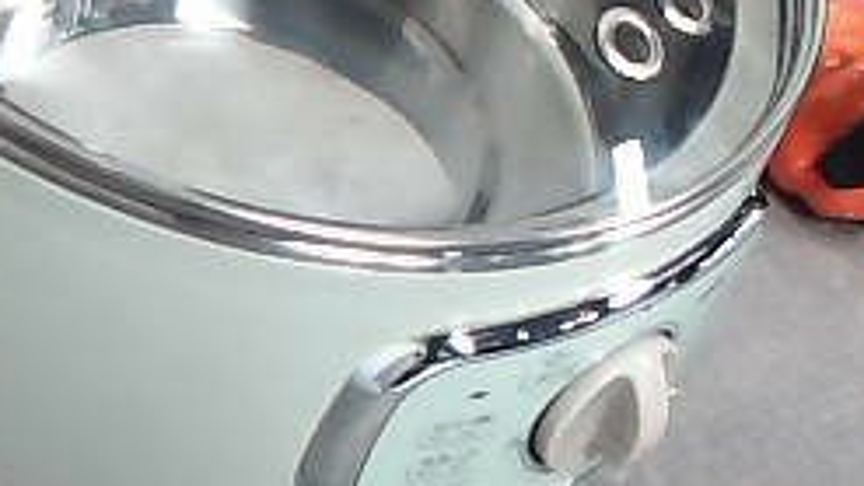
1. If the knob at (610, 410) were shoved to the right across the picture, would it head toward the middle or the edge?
The edge.
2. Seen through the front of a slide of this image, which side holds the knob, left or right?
Right.
